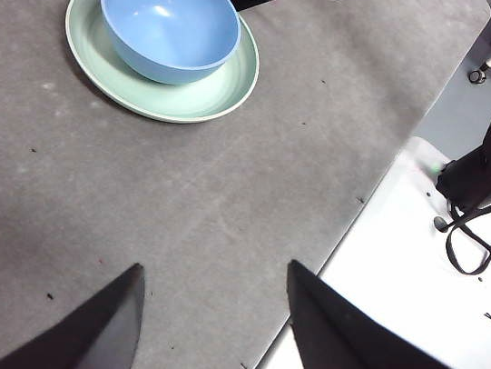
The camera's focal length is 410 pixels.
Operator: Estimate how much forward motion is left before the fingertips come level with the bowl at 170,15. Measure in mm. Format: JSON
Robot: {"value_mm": 383}
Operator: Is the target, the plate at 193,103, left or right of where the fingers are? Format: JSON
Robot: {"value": "left"}
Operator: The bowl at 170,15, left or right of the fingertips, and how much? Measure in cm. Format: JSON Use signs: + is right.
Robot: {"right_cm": -5.3}
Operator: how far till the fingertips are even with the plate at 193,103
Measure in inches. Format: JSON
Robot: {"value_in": 12.6}
